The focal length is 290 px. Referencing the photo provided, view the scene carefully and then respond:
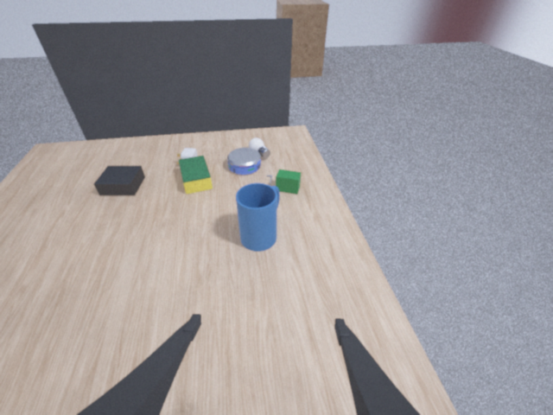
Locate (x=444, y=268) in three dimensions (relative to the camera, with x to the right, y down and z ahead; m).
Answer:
(0.844, 0.306, 1.457)

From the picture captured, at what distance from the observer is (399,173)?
6.823ft

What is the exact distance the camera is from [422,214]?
1.75 m

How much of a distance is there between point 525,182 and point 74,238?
8.427 feet

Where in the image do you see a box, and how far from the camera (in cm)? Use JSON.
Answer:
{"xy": [120, 181], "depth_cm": 65.1}

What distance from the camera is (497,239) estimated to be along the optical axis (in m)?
1.61

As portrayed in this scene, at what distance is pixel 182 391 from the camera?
373 millimetres

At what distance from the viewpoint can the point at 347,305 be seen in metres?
0.47

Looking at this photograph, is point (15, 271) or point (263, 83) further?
point (263, 83)

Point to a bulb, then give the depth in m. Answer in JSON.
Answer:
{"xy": [259, 147], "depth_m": 0.774}

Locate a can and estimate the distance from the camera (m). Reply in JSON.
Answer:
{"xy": [244, 161], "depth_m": 0.717}

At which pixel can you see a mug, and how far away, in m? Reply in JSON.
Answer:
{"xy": [258, 219], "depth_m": 0.491}

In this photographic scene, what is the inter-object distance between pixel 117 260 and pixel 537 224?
2159 millimetres

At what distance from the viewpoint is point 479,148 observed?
7.722 ft

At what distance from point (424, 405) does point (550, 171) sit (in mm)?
2566

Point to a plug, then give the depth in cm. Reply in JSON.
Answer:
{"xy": [187, 153], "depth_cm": 72.5}

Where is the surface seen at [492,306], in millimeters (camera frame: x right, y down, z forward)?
(972, 444, 1302)

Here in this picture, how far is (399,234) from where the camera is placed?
5.343ft

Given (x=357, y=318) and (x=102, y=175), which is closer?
(x=357, y=318)

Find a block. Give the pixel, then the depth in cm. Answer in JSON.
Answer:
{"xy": [288, 181], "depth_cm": 65.5}

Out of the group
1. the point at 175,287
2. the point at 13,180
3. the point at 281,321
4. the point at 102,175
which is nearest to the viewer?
the point at 281,321

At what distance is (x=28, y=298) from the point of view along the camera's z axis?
470 mm

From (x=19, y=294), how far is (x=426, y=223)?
70.22 inches
